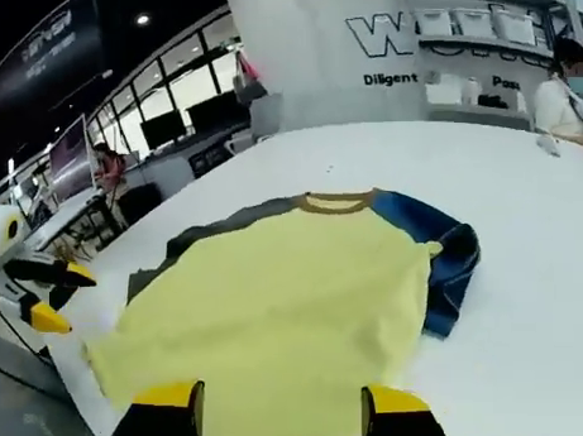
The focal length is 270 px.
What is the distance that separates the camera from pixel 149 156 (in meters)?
2.652

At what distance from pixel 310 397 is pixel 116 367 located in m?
0.221

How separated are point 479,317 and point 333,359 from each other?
0.136 metres

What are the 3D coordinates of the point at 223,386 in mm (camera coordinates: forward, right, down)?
(181, -56, 136)

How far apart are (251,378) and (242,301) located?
3.81 inches

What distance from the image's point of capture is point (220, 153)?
2418mm

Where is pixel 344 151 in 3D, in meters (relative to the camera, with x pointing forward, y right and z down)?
(0.695, 0.142, -0.183)

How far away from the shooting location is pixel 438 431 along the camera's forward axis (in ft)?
0.172

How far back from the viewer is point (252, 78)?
2453 mm

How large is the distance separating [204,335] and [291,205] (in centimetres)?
26.5

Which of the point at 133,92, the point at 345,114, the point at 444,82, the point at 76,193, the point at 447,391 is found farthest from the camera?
the point at 133,92

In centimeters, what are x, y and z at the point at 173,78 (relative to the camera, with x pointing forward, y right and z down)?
(365.0, -184.5, -237.7)

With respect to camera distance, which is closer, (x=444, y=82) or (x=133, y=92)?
(x=444, y=82)

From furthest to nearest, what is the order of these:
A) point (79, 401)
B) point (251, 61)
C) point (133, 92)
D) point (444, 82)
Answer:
point (133, 92)
point (251, 61)
point (444, 82)
point (79, 401)

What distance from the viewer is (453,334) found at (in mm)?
173

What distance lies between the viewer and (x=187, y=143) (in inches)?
94.99

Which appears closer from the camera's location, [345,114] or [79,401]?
[79,401]

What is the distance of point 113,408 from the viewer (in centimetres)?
16.7

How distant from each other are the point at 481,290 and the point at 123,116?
235.21 inches

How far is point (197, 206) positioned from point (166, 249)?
19.9 cm

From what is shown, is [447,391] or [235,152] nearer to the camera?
[447,391]

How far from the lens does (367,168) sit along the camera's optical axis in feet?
1.767

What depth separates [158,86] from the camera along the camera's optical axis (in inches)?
150.26
